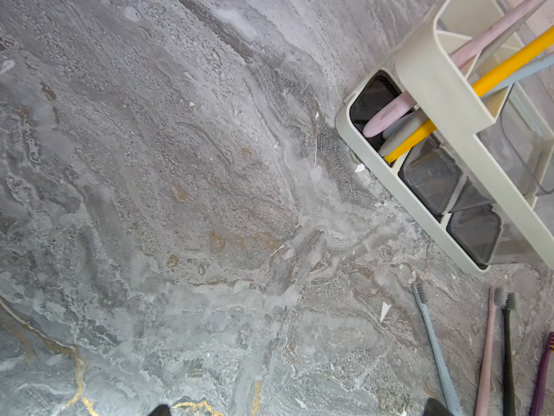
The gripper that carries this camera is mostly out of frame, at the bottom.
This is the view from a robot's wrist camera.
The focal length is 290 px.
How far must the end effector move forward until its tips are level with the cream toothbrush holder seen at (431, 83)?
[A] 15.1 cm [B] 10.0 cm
A
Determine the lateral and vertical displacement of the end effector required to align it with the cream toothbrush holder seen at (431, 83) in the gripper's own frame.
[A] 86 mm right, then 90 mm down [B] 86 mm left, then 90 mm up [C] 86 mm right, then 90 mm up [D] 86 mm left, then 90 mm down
C
